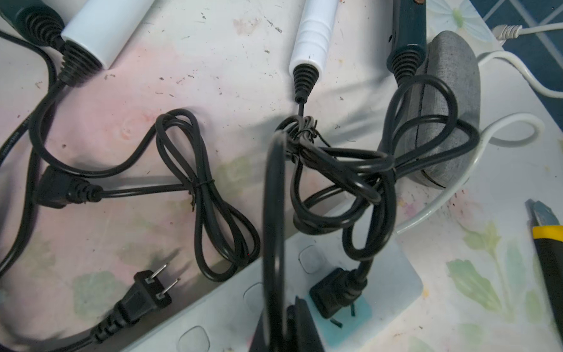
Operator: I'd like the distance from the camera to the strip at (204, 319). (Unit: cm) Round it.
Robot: 12
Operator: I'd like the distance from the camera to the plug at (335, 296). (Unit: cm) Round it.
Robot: 12
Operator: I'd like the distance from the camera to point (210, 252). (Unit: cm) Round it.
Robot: 16
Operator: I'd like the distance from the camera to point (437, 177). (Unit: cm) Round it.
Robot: 18
